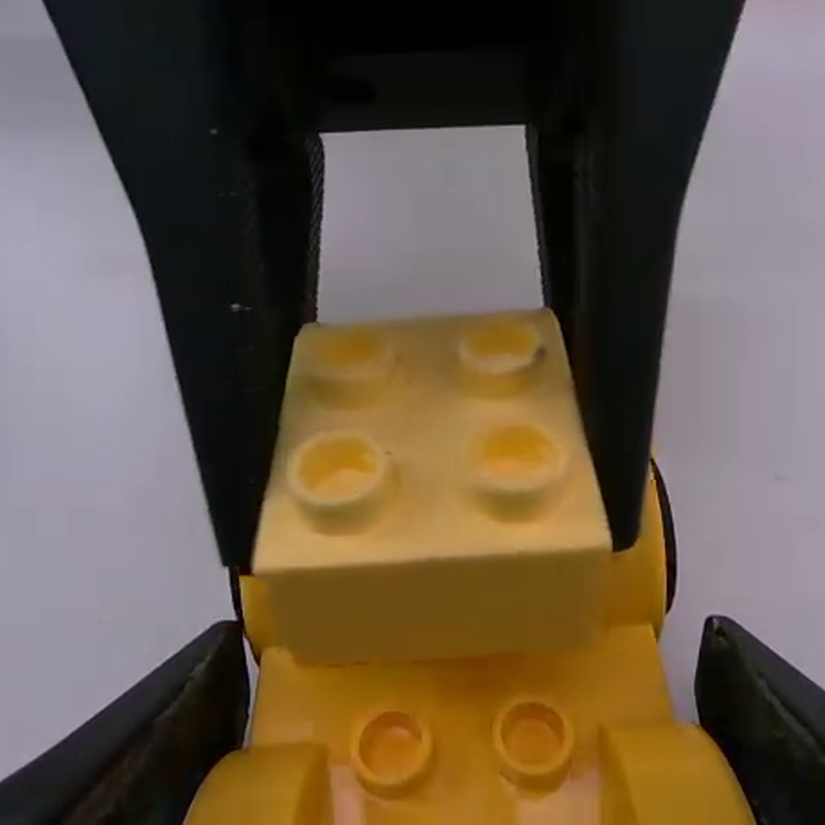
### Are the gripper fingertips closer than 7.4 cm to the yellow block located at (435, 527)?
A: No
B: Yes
B

